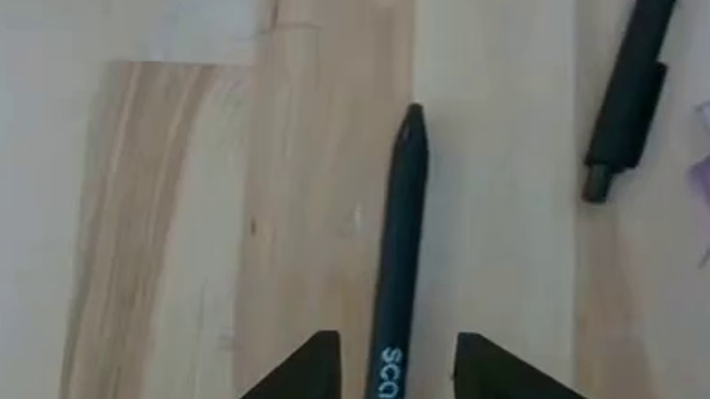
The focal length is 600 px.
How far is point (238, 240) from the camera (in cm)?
16.0
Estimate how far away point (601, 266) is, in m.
0.159
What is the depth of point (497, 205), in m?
0.161
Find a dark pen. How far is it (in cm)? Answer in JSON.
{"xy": [638, 77], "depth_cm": 15.8}
